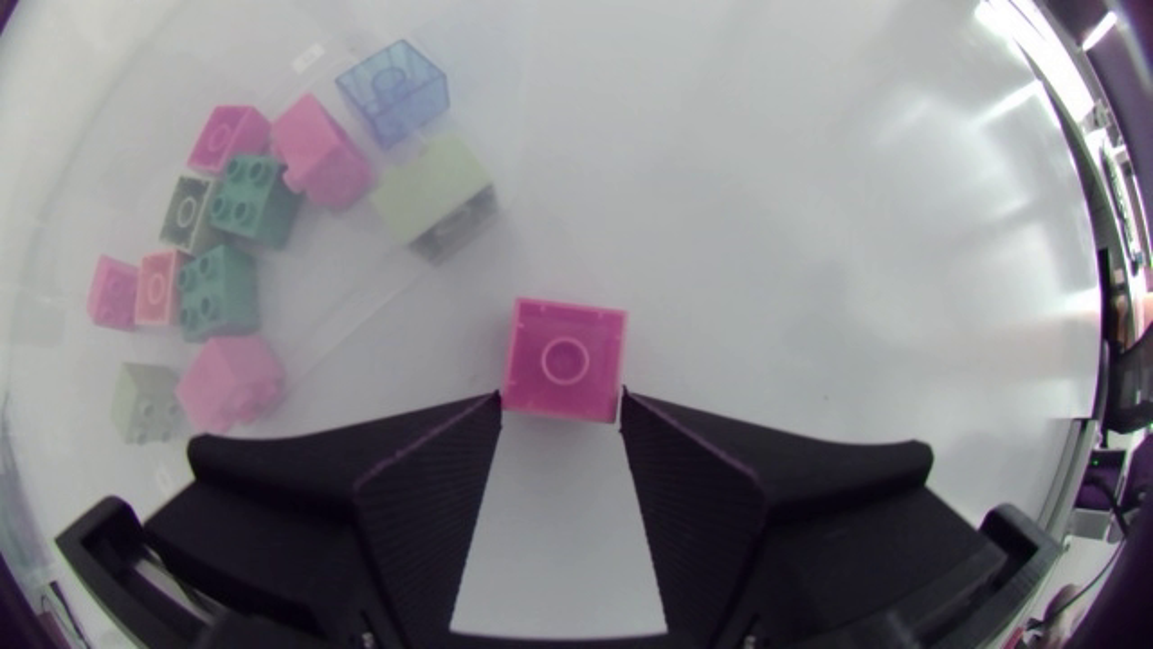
Would shifting the magenta brick seen at (571,363) to the left, in the camera's view, reduce its clearance from the pink brick seen at (321,148)?
Yes

With the gripper at the image centre, which of its sides is less likely to bump the pink brick seen at (321,148), left or right?
Right

